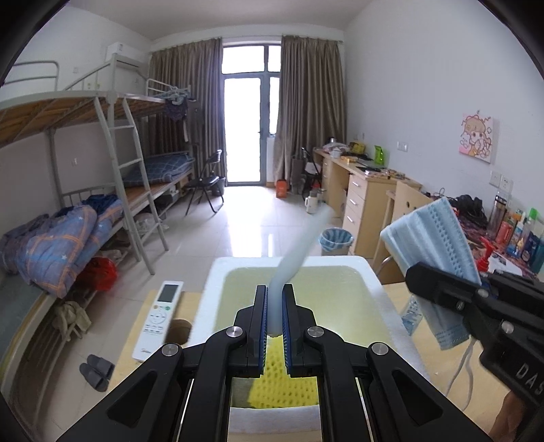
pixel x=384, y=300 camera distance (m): 0.17
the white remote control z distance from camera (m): 0.29
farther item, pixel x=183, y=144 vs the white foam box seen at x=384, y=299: pixel x=183, y=144
